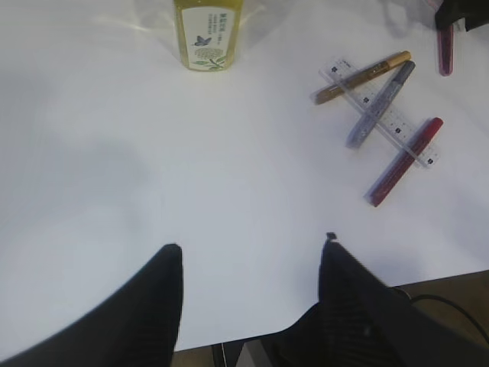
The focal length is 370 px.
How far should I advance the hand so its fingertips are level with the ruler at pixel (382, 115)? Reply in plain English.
Approximately 33.8 cm.
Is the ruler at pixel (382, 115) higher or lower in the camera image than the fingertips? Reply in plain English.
In the camera image, the ruler at pixel (382, 115) appears higher than the fingertips.
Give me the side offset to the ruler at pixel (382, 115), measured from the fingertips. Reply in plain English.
15.7 cm to the right, more or less.
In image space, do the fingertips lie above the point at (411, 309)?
Yes.
